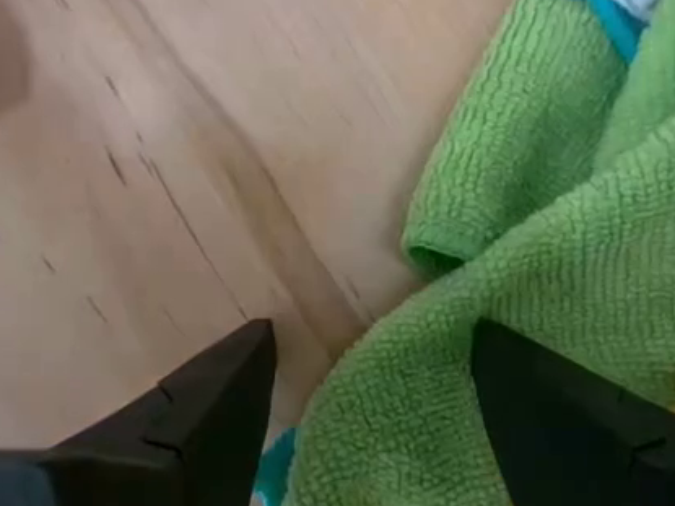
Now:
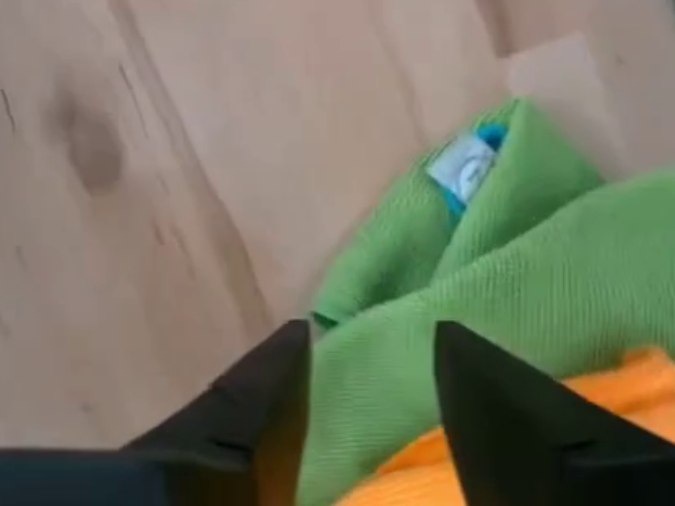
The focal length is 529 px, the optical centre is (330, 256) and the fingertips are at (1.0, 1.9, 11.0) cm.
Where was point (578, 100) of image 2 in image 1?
out of view
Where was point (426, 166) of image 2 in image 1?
out of view
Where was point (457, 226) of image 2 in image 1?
[635, 58]
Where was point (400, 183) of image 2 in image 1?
[521, 5]
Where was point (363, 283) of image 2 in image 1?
[491, 183]
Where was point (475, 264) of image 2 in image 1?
out of view
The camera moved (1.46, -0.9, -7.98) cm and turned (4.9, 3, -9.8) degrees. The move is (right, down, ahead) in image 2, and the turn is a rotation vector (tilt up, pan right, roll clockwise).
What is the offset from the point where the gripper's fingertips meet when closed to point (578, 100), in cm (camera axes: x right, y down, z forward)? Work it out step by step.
Match in image 1: out of view, so can't triangulate
Depth ≈ 22.5 cm
Right of the camera = (x − centre x) × depth / focal length = (578 − 330) × 22.5 / 529 = 10.5 cm
Down from the camera = (y − centre y) × depth / focal length = (100 − 256) × 22.5 / 529 = -6.6 cm
Offset = (right, down, depth) − fingertips = (10.5, -6.6, 22.5) − (1.0, 1.9, 11.0) = (9.5, -8.5, 11.5) cm
Between the fingers? no
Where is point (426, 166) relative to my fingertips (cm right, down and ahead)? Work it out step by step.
Match in image 1: out of view, so can't triangulate
Depth ≈ 19.2 cm
Right of the camera = (x − centre x) × depth / focal length = (426 − 330) × 19.2 / 529 = 3.5 cm
Down from the camera = (y − centre y) × depth / focal length = (166 − 256) × 19.2 / 529 = -3.3 cm
Offset = (right, down, depth) − fingertips = (3.5, -3.3, 19.2) − (1.0, 1.9, 11.0) = (2.5, -5.2, 8.2) cm
Between the fingers? no
